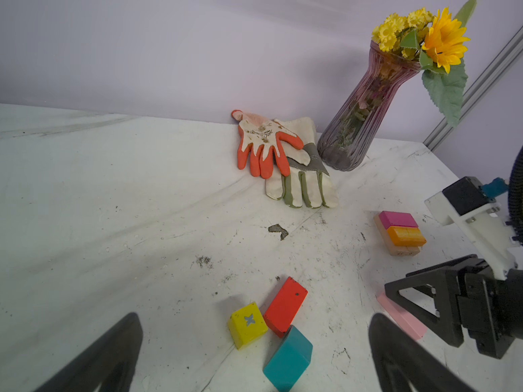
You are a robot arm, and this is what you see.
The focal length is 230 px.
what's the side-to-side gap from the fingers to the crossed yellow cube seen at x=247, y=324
0.9 cm left.
